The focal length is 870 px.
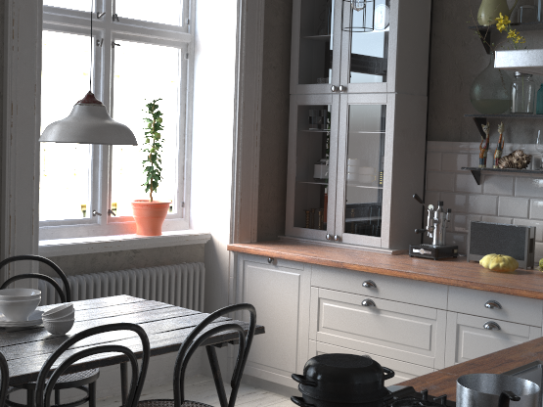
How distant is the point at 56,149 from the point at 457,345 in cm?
578

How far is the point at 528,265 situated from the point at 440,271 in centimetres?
53

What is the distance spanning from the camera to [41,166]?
882 cm

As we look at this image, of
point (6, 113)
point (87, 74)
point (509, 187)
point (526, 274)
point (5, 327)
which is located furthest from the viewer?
point (87, 74)

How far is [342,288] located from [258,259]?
0.63 m

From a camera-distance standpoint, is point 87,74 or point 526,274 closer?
point 526,274

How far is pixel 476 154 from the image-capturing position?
198 inches

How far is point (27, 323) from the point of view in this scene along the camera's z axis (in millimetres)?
3296

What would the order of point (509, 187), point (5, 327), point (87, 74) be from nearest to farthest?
point (5, 327) → point (509, 187) → point (87, 74)

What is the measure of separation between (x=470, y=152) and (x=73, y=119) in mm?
2649

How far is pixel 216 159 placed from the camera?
5.33 m

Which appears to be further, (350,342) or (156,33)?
(156,33)

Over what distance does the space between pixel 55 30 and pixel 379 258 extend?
218 centimetres

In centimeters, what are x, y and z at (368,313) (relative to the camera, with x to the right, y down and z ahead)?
(51, 58, 460)

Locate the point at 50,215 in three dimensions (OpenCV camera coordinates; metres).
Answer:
(-2.29, 0.13, 8.94)

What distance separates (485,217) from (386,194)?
581 mm

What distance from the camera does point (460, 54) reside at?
5.14 metres

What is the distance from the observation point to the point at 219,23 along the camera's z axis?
5280mm

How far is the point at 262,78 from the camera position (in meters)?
5.40

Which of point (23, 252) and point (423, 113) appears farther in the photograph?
point (423, 113)

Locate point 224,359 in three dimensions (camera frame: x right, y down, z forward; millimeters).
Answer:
(-289, 956, 5317)

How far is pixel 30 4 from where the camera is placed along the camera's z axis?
4.11 m

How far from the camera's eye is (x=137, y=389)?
285 cm
